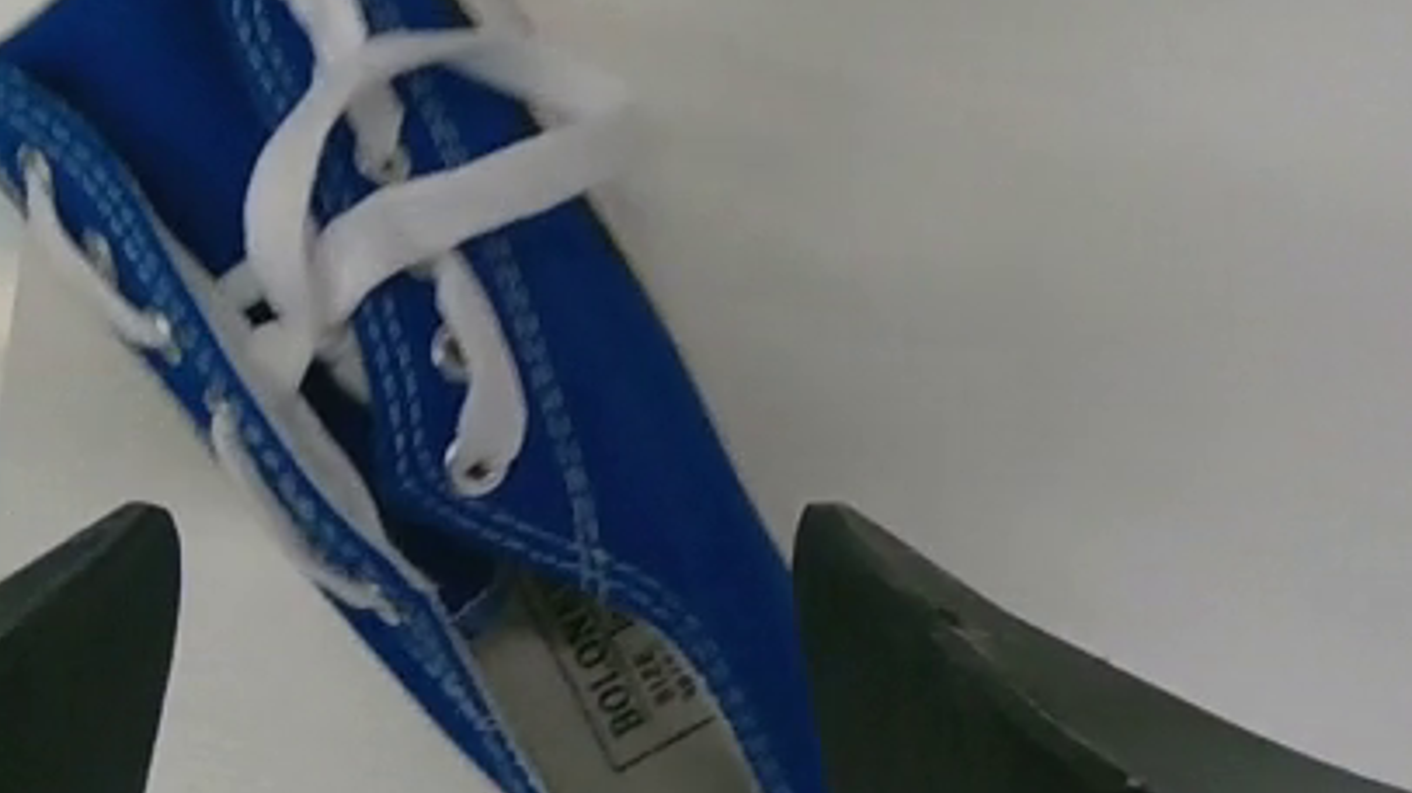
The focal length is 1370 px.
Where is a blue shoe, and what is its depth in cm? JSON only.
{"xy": [186, 8], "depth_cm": 20.5}
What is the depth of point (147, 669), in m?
0.136
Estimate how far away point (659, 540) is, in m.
0.213
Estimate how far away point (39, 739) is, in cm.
10.4
